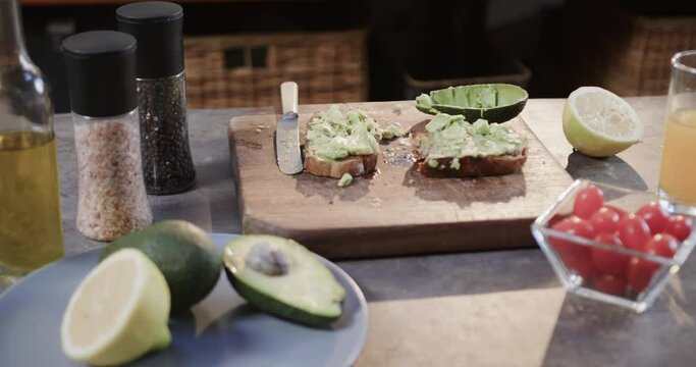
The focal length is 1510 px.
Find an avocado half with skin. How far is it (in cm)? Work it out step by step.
Location: (283, 279)
Opposite edges: (225, 247), (341, 312)
Apparent span = √((341 - 225)² + (312 - 247)²) = 133 px
Actual span ≈ 10.8 cm
Distance from the camera = focal length × actual span / apparent span = 1510 × 10.8 / 133 = 122.6 cm
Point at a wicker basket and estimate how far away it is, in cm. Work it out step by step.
Location: (274, 66)
Opposite edges: (186, 72), (366, 64)
Apparent span = √((366 - 186)² + (72 - 64)²) = 180 px
Actual span ≈ 27.0 cm
Distance from the camera = focal length × actual span / apparent span = 1510 × 27.0 / 180 = 226.5 cm
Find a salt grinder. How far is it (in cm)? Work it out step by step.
Location: (106, 133)
Opposite edges: (98, 31), (114, 239)
Apparent span = √((114 - 98)² + (239 - 31)²) = 209 px
Actual span ≈ 18.5 cm
Distance from the camera = focal length × actual span / apparent span = 1510 × 18.5 / 209 = 133.7 cm
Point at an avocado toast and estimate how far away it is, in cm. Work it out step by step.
Location: (467, 148)
Opposite edges: (412, 144), (526, 151)
Apparent span = √((526 - 412)² + (151 - 144)²) = 114 px
Actual span ≈ 11.1 cm
Distance from the camera = focal length × actual span / apparent span = 1510 × 11.1 / 114 = 147.0 cm
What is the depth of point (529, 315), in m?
1.285
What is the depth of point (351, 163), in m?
1.452
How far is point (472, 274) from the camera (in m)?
1.349
